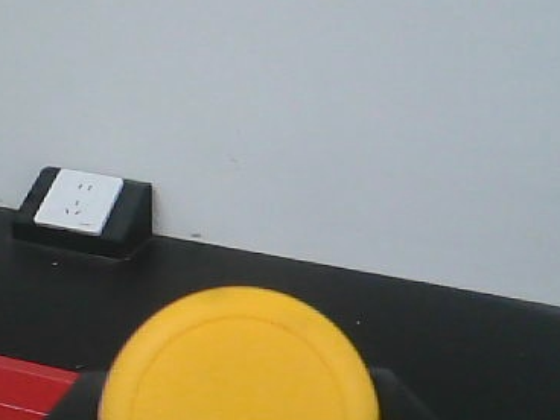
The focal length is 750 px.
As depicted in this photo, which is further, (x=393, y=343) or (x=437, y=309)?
(x=437, y=309)

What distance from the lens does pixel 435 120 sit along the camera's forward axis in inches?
32.40

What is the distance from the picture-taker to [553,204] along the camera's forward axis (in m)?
0.823

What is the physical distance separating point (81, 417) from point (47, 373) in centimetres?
52.1

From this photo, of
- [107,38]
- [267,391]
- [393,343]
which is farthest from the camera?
[107,38]

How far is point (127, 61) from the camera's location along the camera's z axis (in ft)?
2.908

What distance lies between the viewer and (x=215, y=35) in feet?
2.789

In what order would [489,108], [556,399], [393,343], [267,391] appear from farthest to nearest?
[489,108], [393,343], [556,399], [267,391]

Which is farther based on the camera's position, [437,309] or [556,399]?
[437,309]

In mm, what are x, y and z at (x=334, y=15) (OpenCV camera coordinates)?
(56, -205, 812)

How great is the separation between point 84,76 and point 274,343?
2.810 feet

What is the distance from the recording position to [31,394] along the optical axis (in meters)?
0.582

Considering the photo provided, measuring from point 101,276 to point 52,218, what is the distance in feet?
0.372

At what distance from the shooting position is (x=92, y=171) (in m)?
0.948

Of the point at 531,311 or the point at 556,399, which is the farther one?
the point at 531,311

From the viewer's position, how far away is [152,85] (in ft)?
2.916

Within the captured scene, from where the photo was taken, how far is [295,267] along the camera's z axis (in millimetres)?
893

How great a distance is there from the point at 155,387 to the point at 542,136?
0.766 metres

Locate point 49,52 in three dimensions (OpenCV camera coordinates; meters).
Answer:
(-0.279, -0.190, 0.907)

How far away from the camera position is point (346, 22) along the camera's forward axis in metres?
0.811

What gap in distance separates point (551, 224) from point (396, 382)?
2.526 feet

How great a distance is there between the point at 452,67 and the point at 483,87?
0.037 meters

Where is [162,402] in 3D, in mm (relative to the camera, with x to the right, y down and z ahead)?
(-16, 25, 98)
